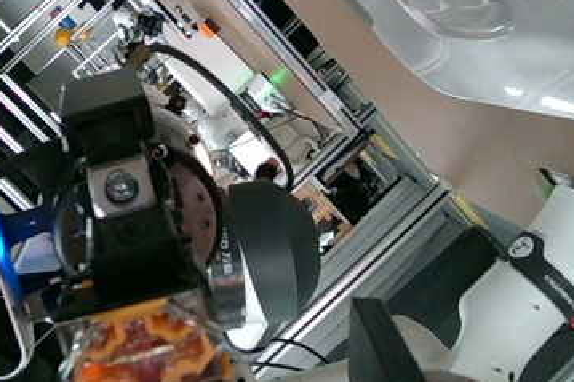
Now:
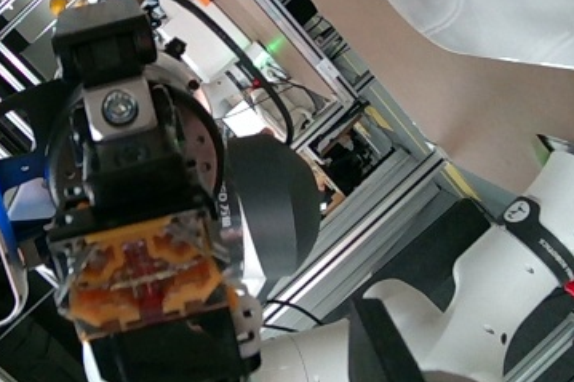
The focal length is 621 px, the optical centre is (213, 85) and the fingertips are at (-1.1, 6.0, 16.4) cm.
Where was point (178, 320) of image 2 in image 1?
out of view
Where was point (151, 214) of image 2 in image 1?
[149, 296]
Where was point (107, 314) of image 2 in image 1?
out of view
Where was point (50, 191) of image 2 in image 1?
[55, 245]
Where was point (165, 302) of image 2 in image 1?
[163, 376]
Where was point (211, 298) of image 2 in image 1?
[206, 371]
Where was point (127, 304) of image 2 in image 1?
[127, 378]
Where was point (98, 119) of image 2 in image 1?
[101, 197]
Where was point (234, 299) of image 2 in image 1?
[228, 369]
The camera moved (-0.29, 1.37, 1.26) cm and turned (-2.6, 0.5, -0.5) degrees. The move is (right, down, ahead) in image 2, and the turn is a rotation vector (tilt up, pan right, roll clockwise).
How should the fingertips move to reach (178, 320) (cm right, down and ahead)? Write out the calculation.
Same point in image 1: out of view, so can't triangulate
Depth by eye ≈ 17.4 cm
Right of the camera = (x - centre x) * depth / focal length = (178 - 213) * 17.4 / 621 = -1.0 cm
Down from the camera = (y - centre y) * depth / focal length = (320 - 85) * 17.4 / 621 = 6.6 cm
From the fingertips = (right, down, depth) - fingertips = (-1.0, 6.6, 17.4) - (-1.1, 6.0, 16.4) = (0.1, 0.6, 1.0) cm
Between the fingers? maybe
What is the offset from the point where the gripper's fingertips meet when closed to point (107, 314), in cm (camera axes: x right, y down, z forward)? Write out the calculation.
Same point in image 1: out of view, so can't triangulate
Depth by eye ≈ 16.3 cm
Right of the camera = (x - centre x) * depth / focal length = (107 - 213) * 16.3 / 621 = -2.8 cm
Down from the camera = (y - centre y) * depth / focal length = (314 - 85) * 16.3 / 621 = 6.0 cm
From the fingertips = (right, down, depth) - fingertips = (-2.8, 6.0, 16.3) - (-1.1, 6.0, 16.4) = (-1.7, 0.0, -0.1) cm
Between the fingers? yes
